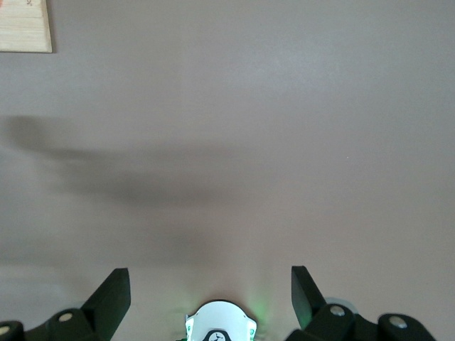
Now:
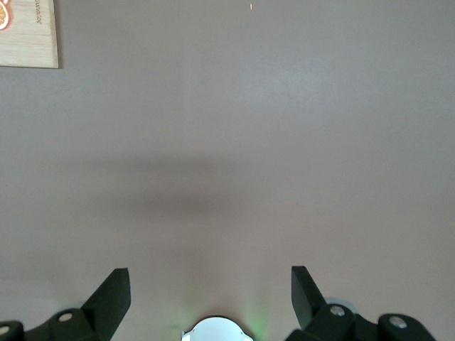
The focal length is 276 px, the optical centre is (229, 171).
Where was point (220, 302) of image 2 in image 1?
[222, 286]
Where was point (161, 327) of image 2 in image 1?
[165, 311]
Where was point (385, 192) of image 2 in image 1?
[390, 175]
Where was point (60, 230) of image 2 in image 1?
[63, 217]
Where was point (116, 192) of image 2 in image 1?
[116, 178]
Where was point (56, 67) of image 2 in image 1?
[50, 51]
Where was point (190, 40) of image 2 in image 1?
[186, 19]
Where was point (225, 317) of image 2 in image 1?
[227, 301]
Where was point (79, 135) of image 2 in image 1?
[76, 121]
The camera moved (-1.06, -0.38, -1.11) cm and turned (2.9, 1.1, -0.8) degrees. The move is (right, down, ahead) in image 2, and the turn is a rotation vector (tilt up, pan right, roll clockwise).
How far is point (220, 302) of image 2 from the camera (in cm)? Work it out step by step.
In image 1: (222, 286)
Lens distortion: small
Corrected for the turn = (222, 286) rotated by (-2.9, -1.1, 0.8) degrees = (215, 303)
Parallax in x = 215 − 220 = -5 px, too small to triangulate
Depth ≈ 70.9 cm
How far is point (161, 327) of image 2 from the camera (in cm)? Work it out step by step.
In image 1: (165, 311)
Lens distortion: small
Corrected for the turn = (165, 311) rotated by (-2.9, -1.1, 0.8) degrees = (155, 329)
Parallax in x = 155 − 161 = -6 px, too small to triangulate
Depth ≈ 73.1 cm
